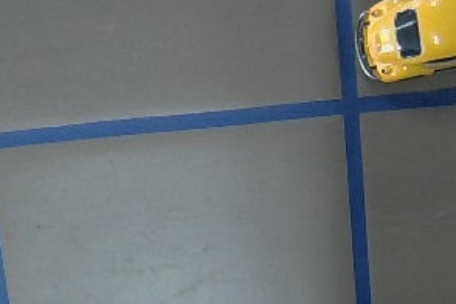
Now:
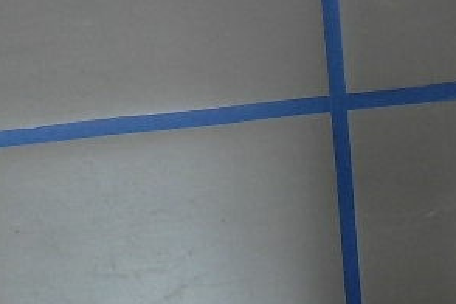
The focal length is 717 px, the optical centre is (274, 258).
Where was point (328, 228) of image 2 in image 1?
[339, 227]
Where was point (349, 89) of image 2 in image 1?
[361, 92]
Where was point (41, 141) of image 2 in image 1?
[64, 140]
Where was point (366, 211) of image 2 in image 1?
[377, 211]
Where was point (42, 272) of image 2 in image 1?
[62, 266]
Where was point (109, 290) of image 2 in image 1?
[126, 285]
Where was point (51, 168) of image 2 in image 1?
[74, 166]
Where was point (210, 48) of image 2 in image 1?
[228, 52]
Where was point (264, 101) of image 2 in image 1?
[279, 104]
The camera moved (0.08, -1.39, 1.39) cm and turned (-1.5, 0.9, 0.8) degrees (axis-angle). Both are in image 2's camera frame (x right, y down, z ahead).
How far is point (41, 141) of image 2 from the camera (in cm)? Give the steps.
In image 1: (64, 140)
Lens distortion: small
With the camera's turn undone = (64, 140) rotated by (1.5, -0.9, -0.8) degrees = (49, 123)
Shift in y = 123 - 141 = -18 px
Pixels from centre = 123 - 258 = -135 px
Depth = (focal length × move down - pixels from centre × move ahead) / shift = (717 × (-1.39) - (-135) × 1.39) / (-18) = (-996.63 - (-187.65)) / (-18) = -808.98 / (-18) = 44.9 cm
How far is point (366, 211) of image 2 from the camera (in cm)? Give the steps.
In image 1: (377, 211)
Lens distortion: small
With the camera's turn undone = (377, 211) rotated by (1.5, -0.9, -0.8) degrees = (365, 191)
Shift in y = 191 - 211 = -20 px
Pixels from centre = 191 - 258 = -67 px
Depth = (focal length × move down - pixels from centre × move ahead) / shift = (717 × (-1.39) - (-67) × 1.39) / (-20) = (-996.63 - (-93.13)) / (-20) = -903.5 / (-20) = 45.2 cm
